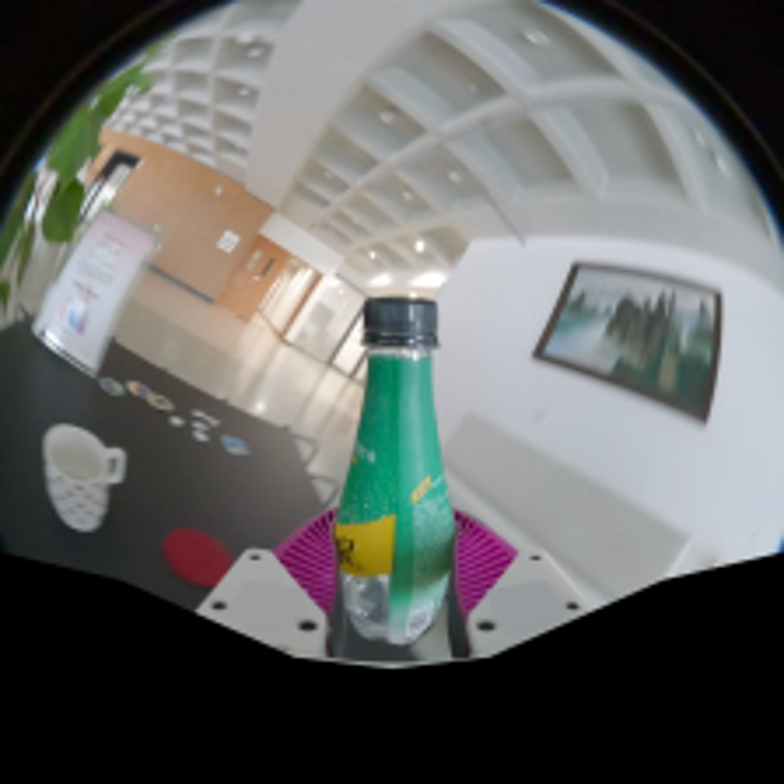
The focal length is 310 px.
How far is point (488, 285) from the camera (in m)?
3.244
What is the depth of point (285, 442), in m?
0.803
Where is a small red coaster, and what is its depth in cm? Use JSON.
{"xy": [190, 554], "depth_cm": 26.0}
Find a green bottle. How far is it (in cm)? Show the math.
Pixel: (397, 519)
Edge pixels: (351, 470), (442, 470)
Size in pixels = 442 - 351 = 91 px
Actual size ≈ 3.4 cm
Depth = focal length · actual size / size in pixels = 310 · 3.4 / 91 = 11.6 cm
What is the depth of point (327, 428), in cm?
313.1
